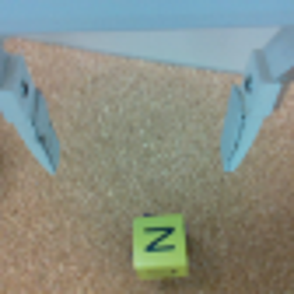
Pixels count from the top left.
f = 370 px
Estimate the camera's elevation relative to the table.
Roughly 315 millimeters

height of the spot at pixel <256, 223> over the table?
Roughly 0 millimeters

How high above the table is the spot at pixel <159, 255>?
Roughly 67 millimeters

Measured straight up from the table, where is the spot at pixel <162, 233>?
Roughly 67 millimeters

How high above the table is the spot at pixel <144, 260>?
Roughly 67 millimeters

